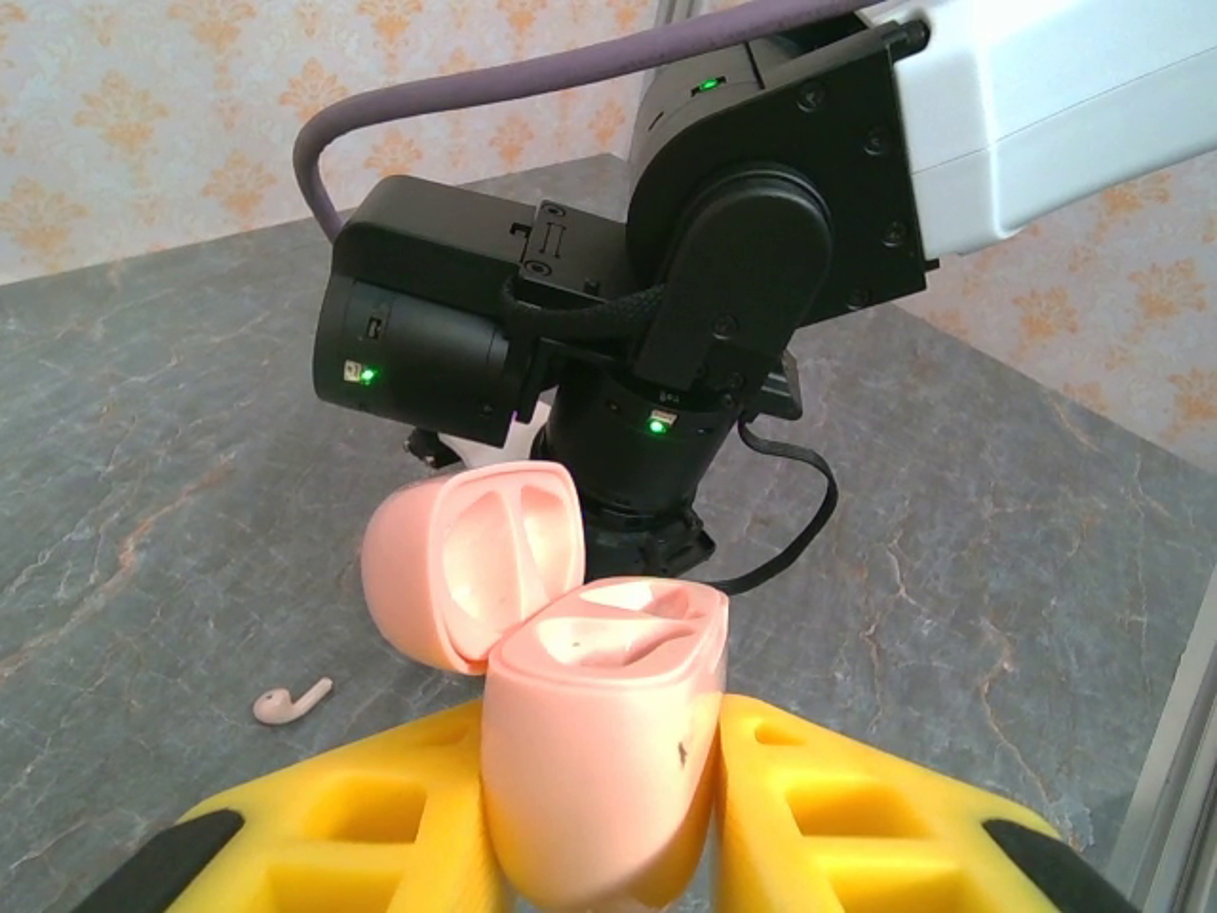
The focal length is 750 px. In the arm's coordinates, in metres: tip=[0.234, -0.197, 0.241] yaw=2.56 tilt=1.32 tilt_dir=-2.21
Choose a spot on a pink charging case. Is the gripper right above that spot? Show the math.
Pink charging case: pixel (605, 670)
Going straight down, the gripper lands at: (608, 735)
Gap right in the picture ≈ -0.006 m
Gap up in the picture ≈ -0.010 m (as if seen from straight overhead; perspective puts the point's pixel above the landing spot)
Picture right, in the arm's axes = (cos(yaw), sin(yaw)) = (cos(2.56), sin(2.56)) = (-0.836, 0.549)
Picture up, in the arm's axes = (-sin(yaw), cos(yaw)) = (-0.549, -0.836)
Move = gap right · picture right + gap up · picture up = -0.006 · (-0.836, 0.549) + (-0.010) · (-0.549, -0.836) = (0.011, 0.005) m
New position = tip + move = (0.234, -0.197) + (0.011, 0.005) = (0.245, -0.192) m
Length of the move = √(0.011² + 0.005²) = 0.012 m
Lined up (within 0.02 m)? 0.012 < 0.02, so yes
